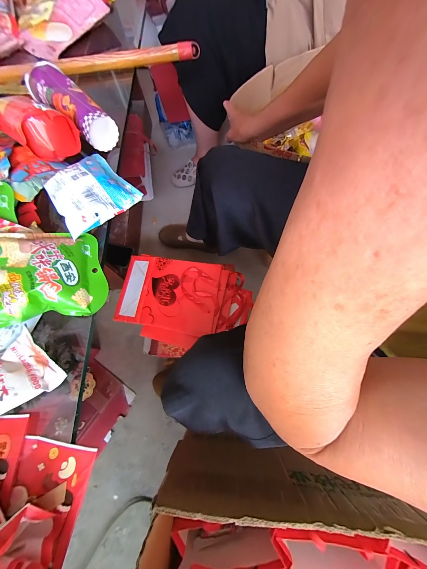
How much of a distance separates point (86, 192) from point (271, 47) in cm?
68.0

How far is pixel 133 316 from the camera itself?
1.784 ft

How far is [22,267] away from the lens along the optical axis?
0.263 metres

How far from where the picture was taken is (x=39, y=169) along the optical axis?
0.341 metres

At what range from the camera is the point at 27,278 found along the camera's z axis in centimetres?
25.6

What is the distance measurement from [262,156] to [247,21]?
1.643ft

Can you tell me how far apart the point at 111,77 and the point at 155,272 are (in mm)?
462

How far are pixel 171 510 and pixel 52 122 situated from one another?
541 millimetres

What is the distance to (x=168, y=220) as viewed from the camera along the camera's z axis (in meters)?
0.996

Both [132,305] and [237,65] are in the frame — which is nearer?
[132,305]

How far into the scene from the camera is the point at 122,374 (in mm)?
705

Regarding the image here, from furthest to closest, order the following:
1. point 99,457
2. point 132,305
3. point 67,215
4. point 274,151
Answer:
point 99,457 > point 132,305 > point 274,151 > point 67,215

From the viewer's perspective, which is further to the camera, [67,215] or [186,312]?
[186,312]

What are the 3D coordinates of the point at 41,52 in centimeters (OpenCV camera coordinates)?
(-41.7, -56.4, 51.1)

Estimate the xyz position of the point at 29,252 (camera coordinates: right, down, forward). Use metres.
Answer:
(-0.240, -0.042, 0.275)

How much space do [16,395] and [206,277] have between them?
16.26 inches

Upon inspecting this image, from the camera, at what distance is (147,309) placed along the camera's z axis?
0.549 meters

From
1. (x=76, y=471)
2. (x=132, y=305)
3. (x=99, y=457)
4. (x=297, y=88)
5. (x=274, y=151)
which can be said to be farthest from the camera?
(x=99, y=457)

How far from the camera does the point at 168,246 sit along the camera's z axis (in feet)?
2.825

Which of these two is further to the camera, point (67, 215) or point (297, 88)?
point (297, 88)

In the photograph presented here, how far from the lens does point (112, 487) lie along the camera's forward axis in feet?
1.989

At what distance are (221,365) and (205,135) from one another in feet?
2.811

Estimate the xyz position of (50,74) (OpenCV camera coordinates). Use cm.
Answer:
(-28.9, -37.1, 37.3)
